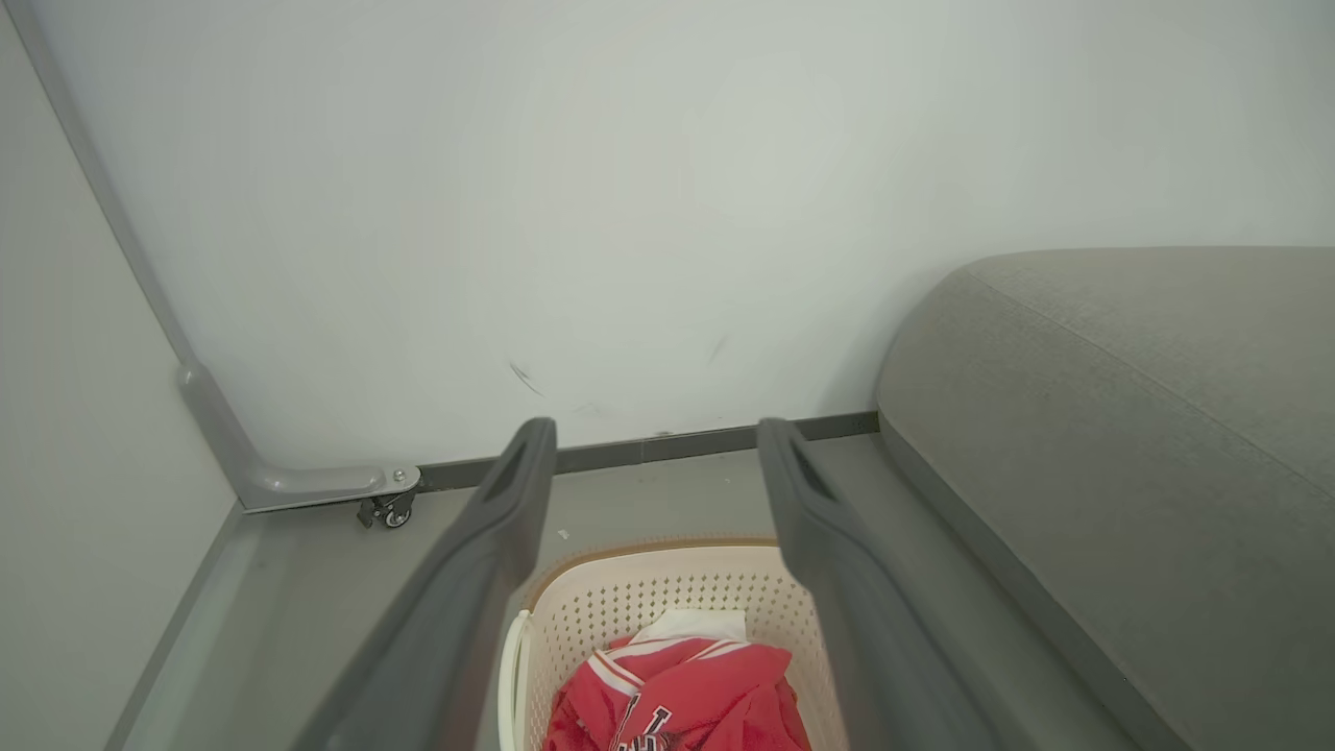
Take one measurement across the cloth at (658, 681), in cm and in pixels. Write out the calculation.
Actual size ≈ 19.8 cm
Endpoints: (568, 681), (785, 681)
Size in pixels = 785 - 568 = 217 px
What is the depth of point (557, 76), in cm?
48.3
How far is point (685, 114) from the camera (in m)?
0.52
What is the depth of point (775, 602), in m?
0.51
